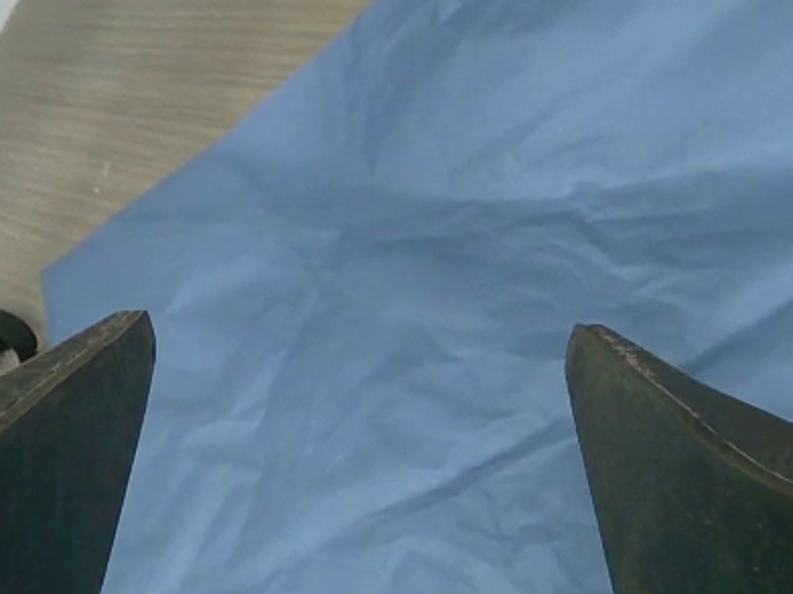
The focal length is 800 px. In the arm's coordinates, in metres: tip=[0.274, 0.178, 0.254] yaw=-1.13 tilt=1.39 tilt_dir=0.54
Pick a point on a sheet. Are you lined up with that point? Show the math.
Sheet: pixel (688, 102)
Going straight down, the gripper lands at: (624, 524)
Offset right in the picture: about 0.062 m
Offset up in the picture: about 0.184 m
Picture right, in the arm's axes = (cos(yaw), sin(yaw)) = (cos(-1.13), sin(-1.13)) = (0.427, -0.904)
Picture up, in the arm's axes = (-sin(yaw), cos(yaw)) = (0.904, 0.427)
Move = offset right * picture right + offset up * picture up = 0.062 * (0.427, -0.904) + 0.184 * (0.904, 0.427) = (0.193, 0.023) m
Goal = tip + move = (0.274, 0.178) + (0.193, 0.023) = (0.467, 0.201) m
Distance to move = sqrt(0.193^2 + 0.023^2) = 0.194 m
Lined up (within 0.02 m)? 0.194 >= 0.02, so no
